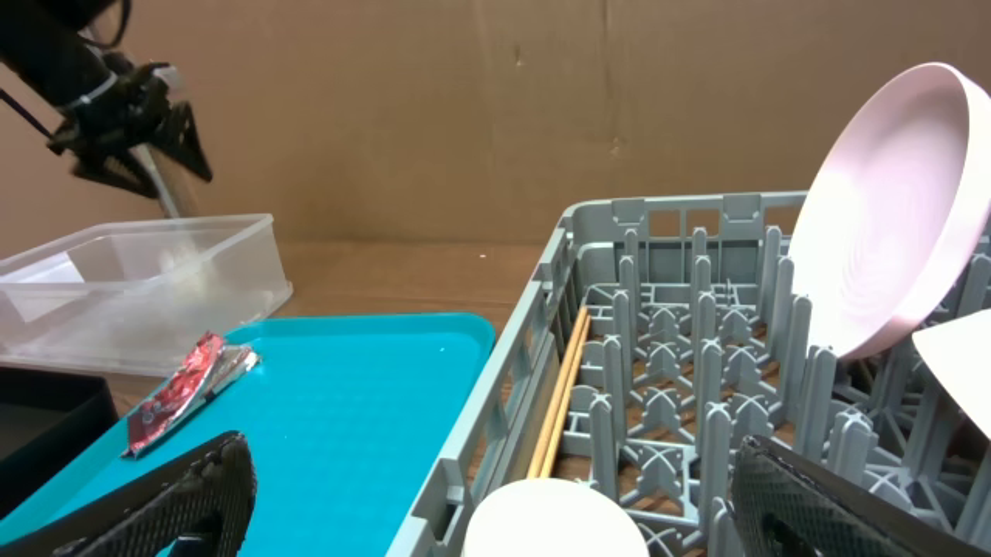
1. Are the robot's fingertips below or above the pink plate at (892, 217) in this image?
below
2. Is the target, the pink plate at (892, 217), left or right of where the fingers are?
right
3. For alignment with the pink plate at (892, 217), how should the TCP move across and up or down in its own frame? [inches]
right: 9.7, then down: 0.9
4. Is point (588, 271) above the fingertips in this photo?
yes
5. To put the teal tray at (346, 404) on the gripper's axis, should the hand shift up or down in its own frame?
down
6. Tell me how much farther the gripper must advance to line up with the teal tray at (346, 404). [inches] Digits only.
10.3
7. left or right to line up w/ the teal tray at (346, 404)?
left
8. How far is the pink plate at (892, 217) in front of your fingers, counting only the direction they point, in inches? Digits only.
8.8
